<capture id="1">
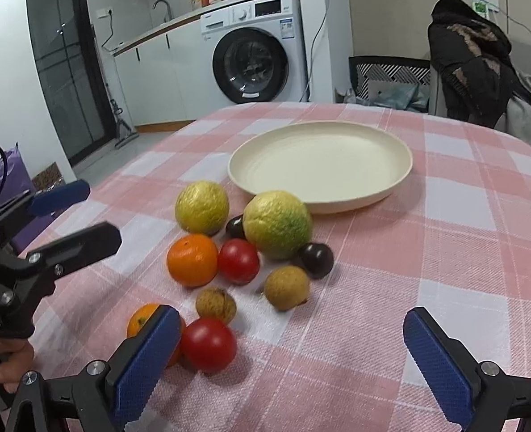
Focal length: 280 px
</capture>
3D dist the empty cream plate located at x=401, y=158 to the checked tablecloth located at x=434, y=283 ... 0.15 m
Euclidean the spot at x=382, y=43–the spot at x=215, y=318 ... 1.88 m
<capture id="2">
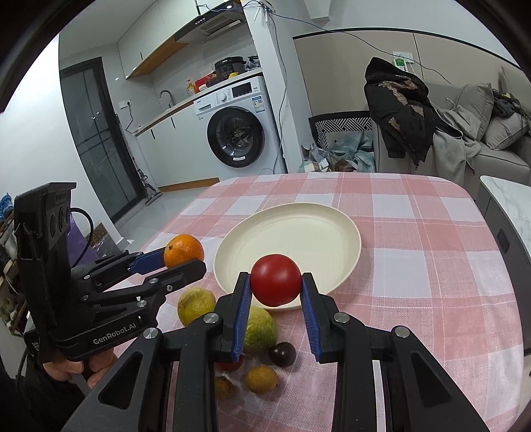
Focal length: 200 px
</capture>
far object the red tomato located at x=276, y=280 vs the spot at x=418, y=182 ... the spot at x=418, y=182
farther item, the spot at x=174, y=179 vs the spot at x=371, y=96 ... the spot at x=174, y=179
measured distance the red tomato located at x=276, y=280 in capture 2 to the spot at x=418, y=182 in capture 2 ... 0.41 m
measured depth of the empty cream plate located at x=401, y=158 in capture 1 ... 0.26 m
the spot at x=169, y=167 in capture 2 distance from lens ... 1.98 m
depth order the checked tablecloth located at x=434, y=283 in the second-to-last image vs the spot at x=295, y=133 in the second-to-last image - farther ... the spot at x=295, y=133 in the second-to-last image
